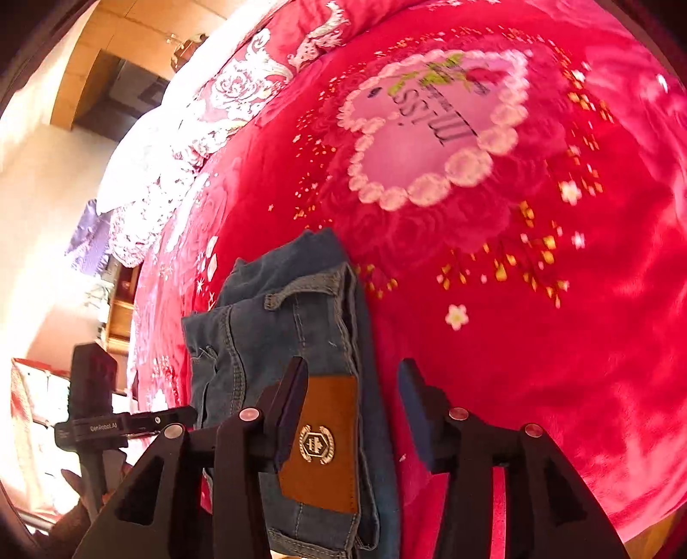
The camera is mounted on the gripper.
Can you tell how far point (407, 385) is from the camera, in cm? 9.9 centimeters, roughly.
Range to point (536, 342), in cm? It's roughly 10.2 centimeters from the lens.
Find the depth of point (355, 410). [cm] The camera is 12.5 centimeters from point (355, 410).
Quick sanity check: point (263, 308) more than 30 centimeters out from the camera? no
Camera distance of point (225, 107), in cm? The depth is 42.7 centimeters.
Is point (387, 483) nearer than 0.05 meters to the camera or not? no
